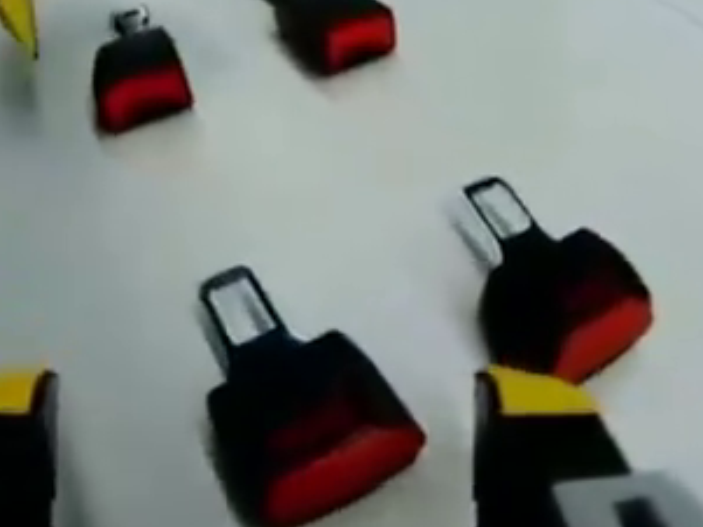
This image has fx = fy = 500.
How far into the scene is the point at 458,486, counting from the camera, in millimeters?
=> 139 mm or so.
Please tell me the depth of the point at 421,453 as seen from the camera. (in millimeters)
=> Looks like 146 mm.
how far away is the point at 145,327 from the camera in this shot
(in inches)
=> I'd say 6.6 in.
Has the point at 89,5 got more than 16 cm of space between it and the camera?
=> Yes
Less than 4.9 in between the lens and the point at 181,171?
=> No
